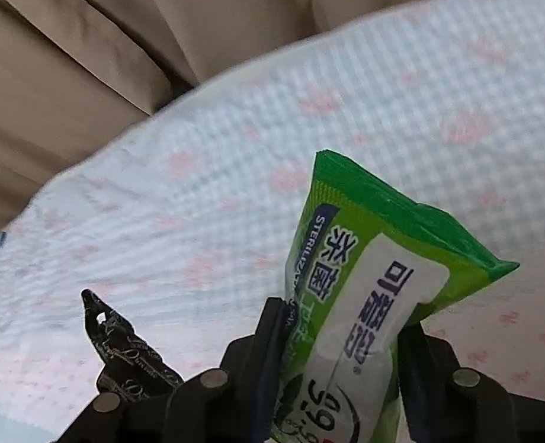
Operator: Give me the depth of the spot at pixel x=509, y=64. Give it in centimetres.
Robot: 29.1
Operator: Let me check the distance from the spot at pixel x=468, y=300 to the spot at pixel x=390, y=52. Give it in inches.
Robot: 10.9
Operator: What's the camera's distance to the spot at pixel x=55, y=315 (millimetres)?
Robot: 538
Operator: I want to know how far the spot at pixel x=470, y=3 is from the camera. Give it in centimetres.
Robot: 32.0
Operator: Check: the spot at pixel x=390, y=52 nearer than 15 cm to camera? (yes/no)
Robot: No
